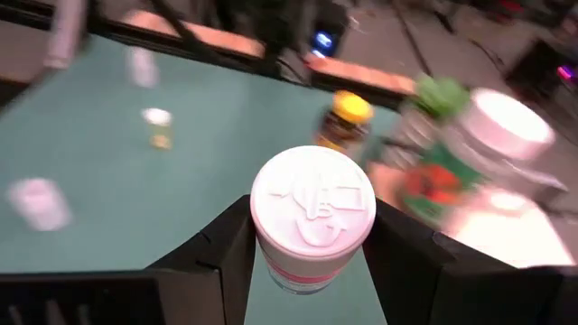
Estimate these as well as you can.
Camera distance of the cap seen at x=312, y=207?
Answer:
It's about 0.09 m away.
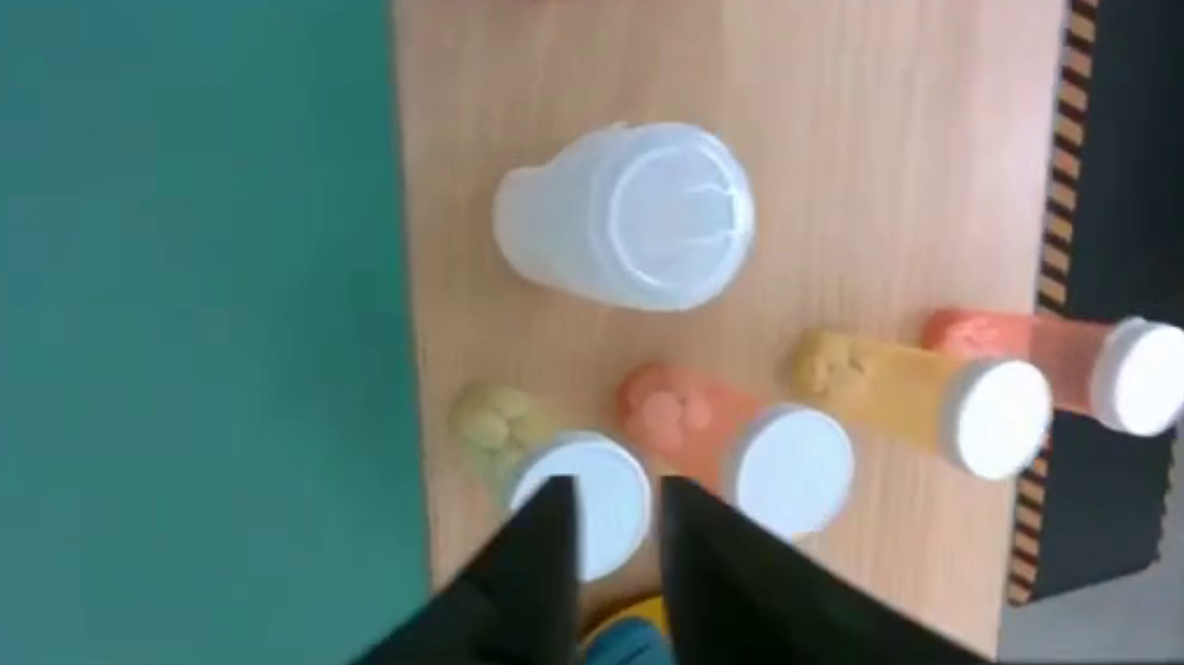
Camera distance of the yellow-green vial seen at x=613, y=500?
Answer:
It's about 0.13 m away.
